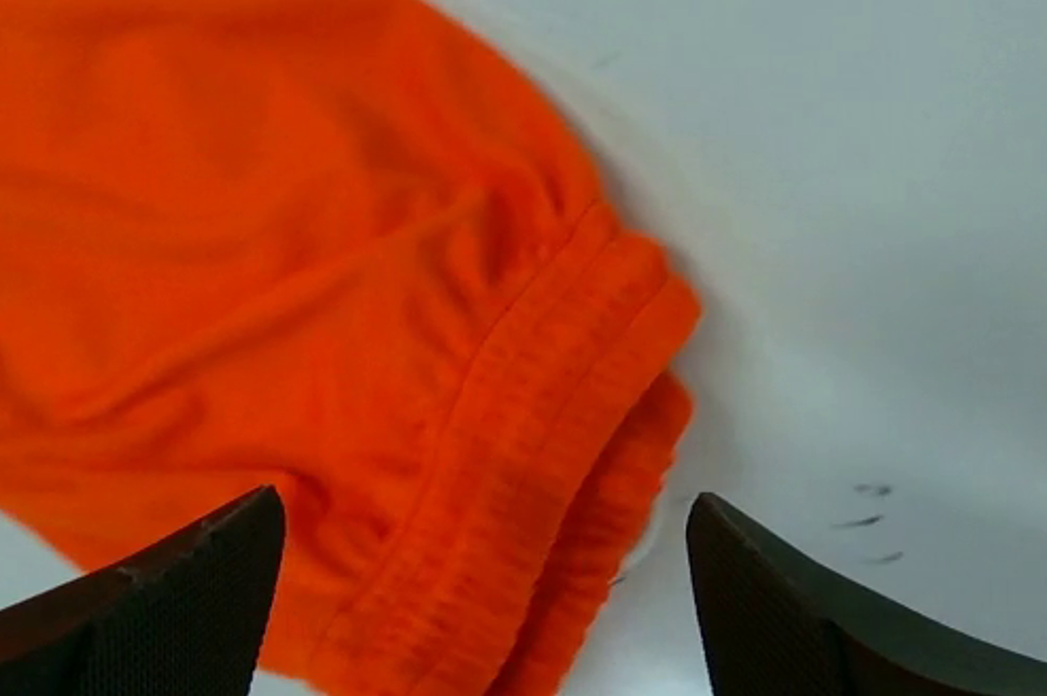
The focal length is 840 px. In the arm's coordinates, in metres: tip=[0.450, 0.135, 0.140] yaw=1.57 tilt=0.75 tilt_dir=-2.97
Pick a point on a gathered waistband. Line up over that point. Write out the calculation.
Gathered waistband: pixel (521, 512)
Spot straight below the gripper: (544, 430)
Gap right in the picture ≈ -0.006 m
Gap up in the picture ≈ -0.023 m
Picture right, in the arm's axes = (cos(yaw), sin(yaw)) = (cos(1.57), sin(1.57)) = (0.001, 1.000)
Picture up, in the arm's axes = (-sin(yaw), cos(yaw)) = (-1.000, 0.001)
Move = gap right * picture right + gap up * picture up = -0.006 * (0.001, 1.000) + (-0.023) * (-1.000, 0.001) = (0.023, -0.006) m
New position = tip + move = (0.450, 0.135) + (0.023, -0.006) = (0.473, 0.129) m
Distance to move = sqrt(0.023^2 + (-0.006)^2) = 0.024 m
Lined up before the move (within 0.02 m)? 0.024 >= 0.02, so no
